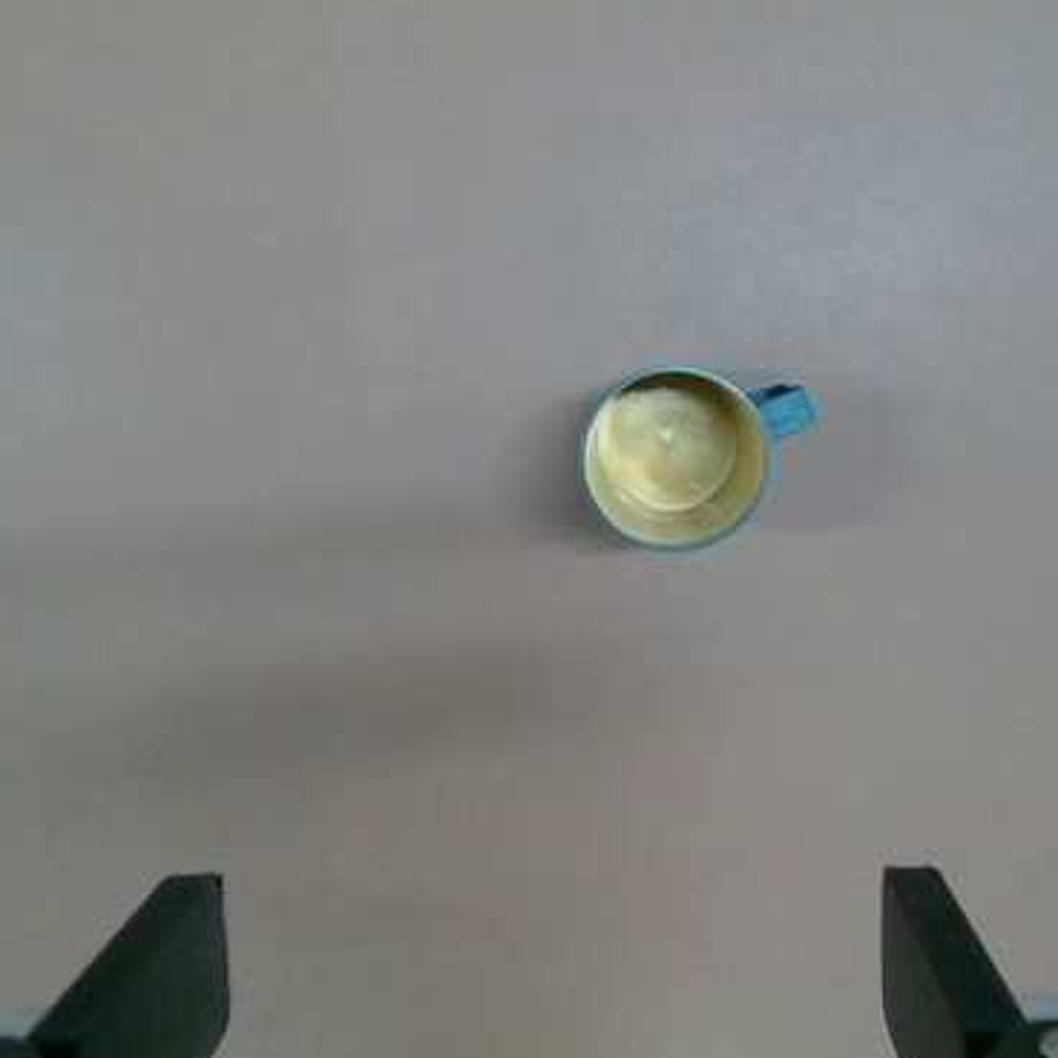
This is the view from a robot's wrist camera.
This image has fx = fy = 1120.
width of the cup? [inches]
Answer:
The breadth of the cup is about 3.7 inches.
